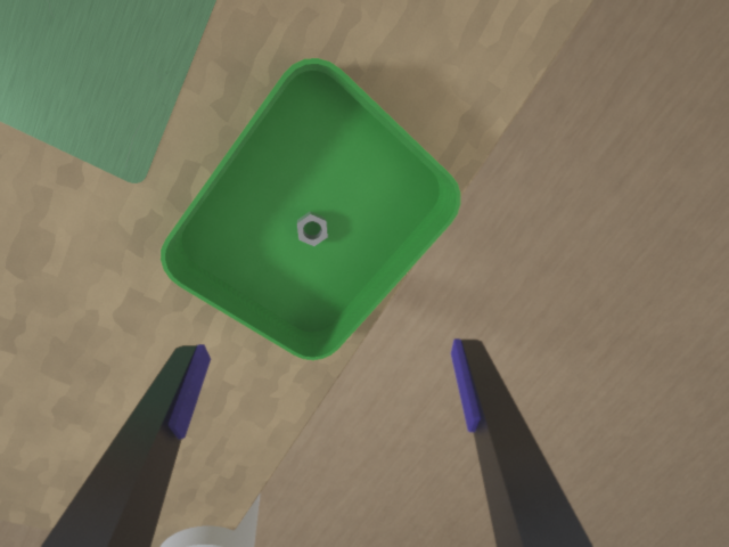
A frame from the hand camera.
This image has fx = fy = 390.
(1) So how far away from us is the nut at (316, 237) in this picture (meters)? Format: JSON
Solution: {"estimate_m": 0.267}
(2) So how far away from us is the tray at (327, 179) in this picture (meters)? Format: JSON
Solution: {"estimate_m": 0.260}
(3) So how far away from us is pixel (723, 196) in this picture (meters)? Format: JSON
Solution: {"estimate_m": 1.370}
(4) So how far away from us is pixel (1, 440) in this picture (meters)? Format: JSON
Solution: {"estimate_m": 0.302}
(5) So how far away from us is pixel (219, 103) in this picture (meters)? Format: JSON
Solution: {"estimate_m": 0.237}
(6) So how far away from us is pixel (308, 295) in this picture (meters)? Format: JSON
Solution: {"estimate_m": 0.290}
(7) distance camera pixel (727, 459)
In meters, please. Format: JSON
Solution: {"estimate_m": 1.942}
